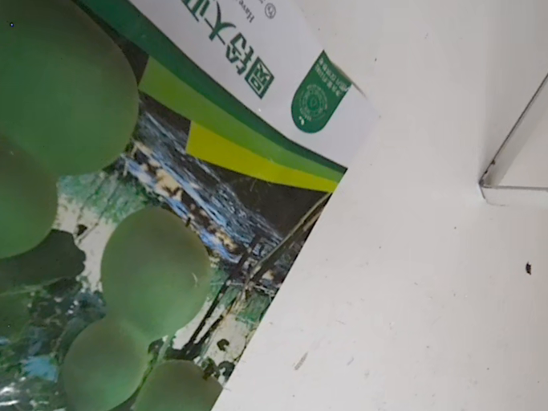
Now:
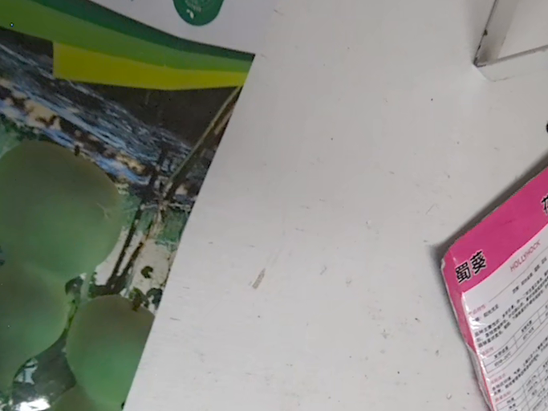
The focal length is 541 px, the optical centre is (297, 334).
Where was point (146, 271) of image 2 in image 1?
[222, 344]
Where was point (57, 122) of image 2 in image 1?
[179, 193]
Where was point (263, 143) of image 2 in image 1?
[330, 242]
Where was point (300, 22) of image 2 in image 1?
[377, 146]
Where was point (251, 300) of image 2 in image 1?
[291, 380]
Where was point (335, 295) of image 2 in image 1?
[355, 385]
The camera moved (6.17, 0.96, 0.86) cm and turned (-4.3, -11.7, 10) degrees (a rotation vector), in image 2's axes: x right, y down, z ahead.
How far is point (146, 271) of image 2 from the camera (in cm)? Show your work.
Match in image 1: (222, 344)
Lens distortion: small
With the camera's turn undone = (222, 344) rotated by (4.3, 11.7, -10) degrees = (332, 307)
Disparity in x = 332 - 146 = 186 px
Pixels from centre = 332 - 297 = 35 px
Depth = (focal length * move right - pixels from centre * move ahead) / disparity = (541 * 6.17 - 35 * 0.86) / 186 = (3337.97 - 30.1) / 186 = 3307.87 / 186 = 17.8 cm
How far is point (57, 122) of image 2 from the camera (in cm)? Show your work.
Match in image 1: (179, 193)
Lens distortion: small, but non-square pixels can throw off triangulation
Depth by eye ~ 16.2 cm
